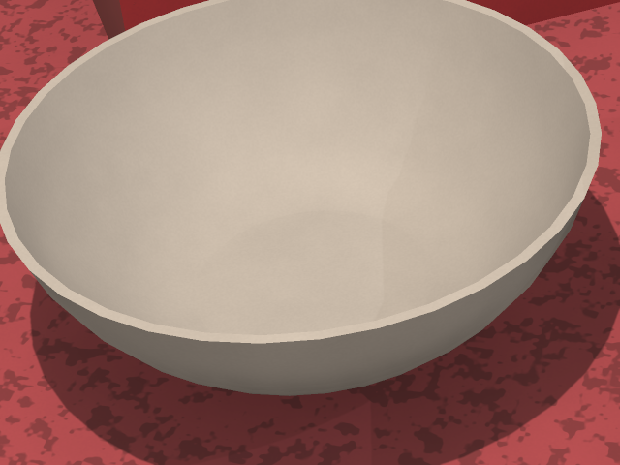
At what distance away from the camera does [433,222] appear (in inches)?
22.98

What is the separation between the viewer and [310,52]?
1.989 feet

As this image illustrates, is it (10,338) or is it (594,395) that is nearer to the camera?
(594,395)

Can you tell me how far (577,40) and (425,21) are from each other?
8.9cm

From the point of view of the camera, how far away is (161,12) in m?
0.629

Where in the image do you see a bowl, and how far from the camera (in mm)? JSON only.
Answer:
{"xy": [299, 185], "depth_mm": 604}

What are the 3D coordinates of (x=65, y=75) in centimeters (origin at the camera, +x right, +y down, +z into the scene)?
(-7.1, -4.6, 57.7)

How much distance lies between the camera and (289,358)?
1.578 feet

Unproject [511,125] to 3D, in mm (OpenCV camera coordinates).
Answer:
(59, -31, 575)

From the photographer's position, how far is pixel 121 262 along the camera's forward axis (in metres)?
0.570

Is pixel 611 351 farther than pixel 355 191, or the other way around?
pixel 355 191

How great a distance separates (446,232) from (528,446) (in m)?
0.087

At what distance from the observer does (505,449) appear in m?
0.515

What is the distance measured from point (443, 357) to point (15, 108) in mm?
196

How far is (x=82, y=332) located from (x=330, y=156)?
9.6 centimetres

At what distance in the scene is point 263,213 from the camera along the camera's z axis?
23.50 inches

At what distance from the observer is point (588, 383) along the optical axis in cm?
53.1

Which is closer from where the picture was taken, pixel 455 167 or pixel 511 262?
pixel 511 262
